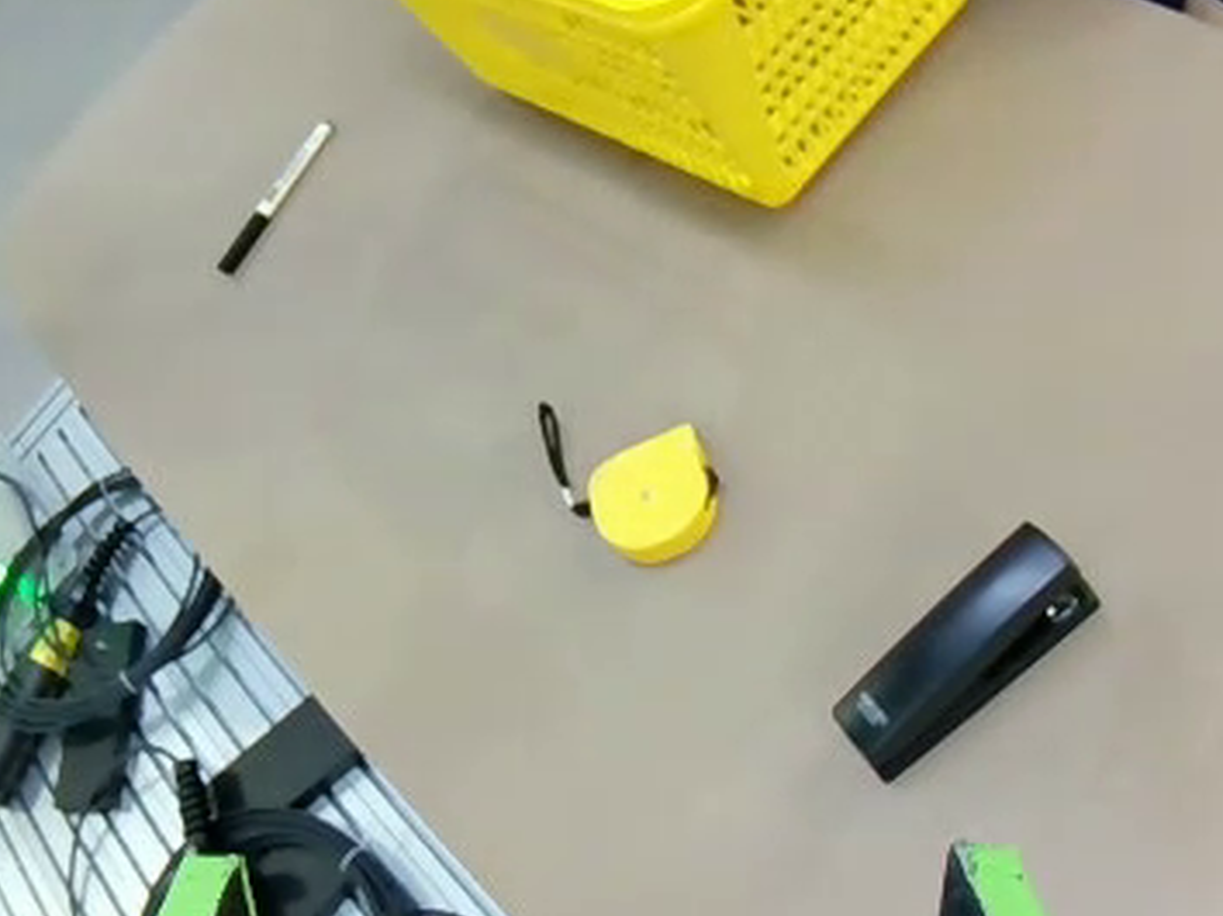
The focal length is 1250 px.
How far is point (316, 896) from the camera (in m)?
0.75
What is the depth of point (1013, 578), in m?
0.47
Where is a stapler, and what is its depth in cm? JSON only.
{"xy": [1020, 596], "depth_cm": 46.7}
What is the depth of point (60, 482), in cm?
106.3
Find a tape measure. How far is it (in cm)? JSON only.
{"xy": [654, 492], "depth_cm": 59.4}
